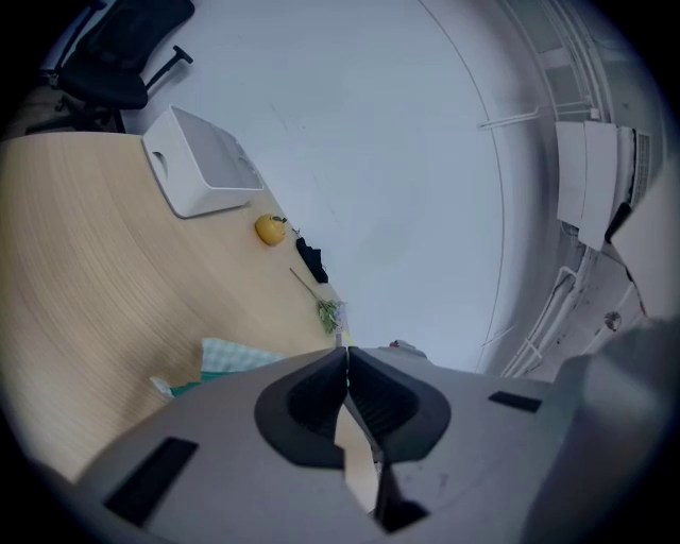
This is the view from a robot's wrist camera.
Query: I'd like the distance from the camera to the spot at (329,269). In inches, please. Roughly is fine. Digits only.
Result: 36
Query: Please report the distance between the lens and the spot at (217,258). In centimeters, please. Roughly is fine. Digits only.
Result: 26
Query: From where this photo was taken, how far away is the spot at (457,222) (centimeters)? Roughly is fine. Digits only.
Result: 86
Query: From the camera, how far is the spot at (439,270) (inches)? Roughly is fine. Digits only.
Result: 40
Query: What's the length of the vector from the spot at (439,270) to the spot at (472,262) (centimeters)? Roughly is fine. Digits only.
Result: 32
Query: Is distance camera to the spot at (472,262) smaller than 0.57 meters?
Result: no
